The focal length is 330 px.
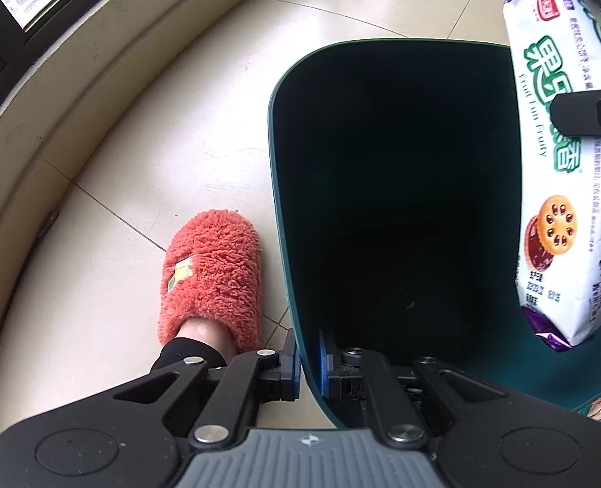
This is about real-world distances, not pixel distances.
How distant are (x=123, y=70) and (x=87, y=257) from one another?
360mm

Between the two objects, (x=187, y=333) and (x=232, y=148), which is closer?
(x=187, y=333)

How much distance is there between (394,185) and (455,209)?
0.295ft

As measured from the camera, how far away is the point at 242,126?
52.5cm

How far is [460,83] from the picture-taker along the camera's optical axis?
19.2 centimetres

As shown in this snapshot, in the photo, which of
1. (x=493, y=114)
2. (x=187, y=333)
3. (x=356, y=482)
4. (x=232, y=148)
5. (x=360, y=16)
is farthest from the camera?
(x=360, y=16)

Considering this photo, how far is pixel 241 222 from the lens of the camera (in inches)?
17.02

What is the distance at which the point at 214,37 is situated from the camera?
61.8 centimetres

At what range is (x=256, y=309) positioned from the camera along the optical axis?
1.270ft

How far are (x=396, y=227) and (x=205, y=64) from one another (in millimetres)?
512

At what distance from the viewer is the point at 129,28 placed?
466 millimetres

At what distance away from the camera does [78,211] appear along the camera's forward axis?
19.89 inches

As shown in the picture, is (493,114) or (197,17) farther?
(197,17)

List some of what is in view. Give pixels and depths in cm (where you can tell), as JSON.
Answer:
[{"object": "white-and-purple biscuit wrapper", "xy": [573, 210]}, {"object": "fuzzy coral slipper", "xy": [213, 272], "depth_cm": 36.6}]

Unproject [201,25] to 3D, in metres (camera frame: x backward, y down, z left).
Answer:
(-0.610, -0.497, 0.226)

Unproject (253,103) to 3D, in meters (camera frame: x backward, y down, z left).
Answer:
(-0.540, -0.246, 0.083)

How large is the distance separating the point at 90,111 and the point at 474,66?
61.3 centimetres

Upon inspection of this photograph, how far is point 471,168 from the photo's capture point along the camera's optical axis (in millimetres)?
272
